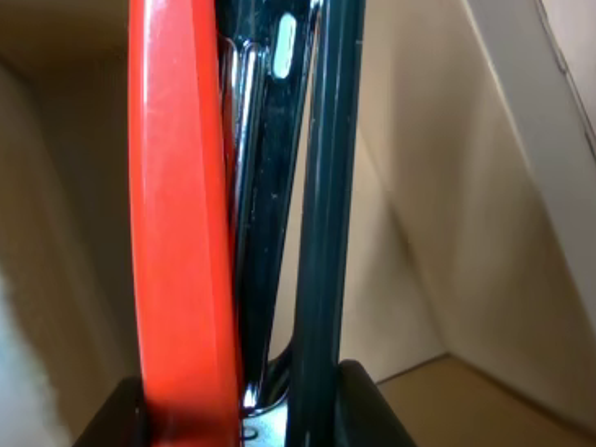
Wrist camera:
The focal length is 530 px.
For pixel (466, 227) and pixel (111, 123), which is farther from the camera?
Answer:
pixel (111, 123)
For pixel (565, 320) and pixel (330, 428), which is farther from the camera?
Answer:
pixel (565, 320)
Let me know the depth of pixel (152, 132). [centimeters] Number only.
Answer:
6.8
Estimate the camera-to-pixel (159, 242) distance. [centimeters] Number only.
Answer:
6.9
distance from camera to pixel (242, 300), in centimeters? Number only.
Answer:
7.6
